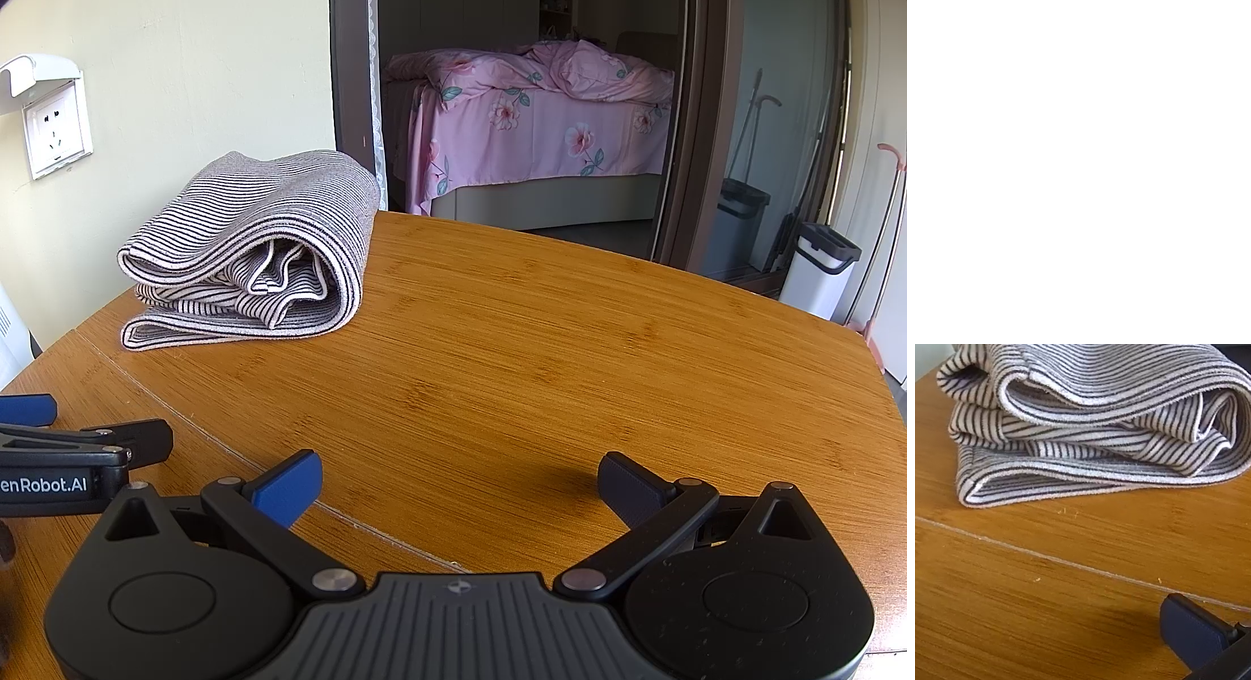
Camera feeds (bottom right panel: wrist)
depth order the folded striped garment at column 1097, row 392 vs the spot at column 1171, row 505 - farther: spot at column 1171, row 505
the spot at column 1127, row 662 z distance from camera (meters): 0.151
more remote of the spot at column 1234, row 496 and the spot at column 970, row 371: spot at column 1234, row 496
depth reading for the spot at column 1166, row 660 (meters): 0.153
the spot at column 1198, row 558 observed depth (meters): 0.194
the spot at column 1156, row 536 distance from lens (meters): 0.202
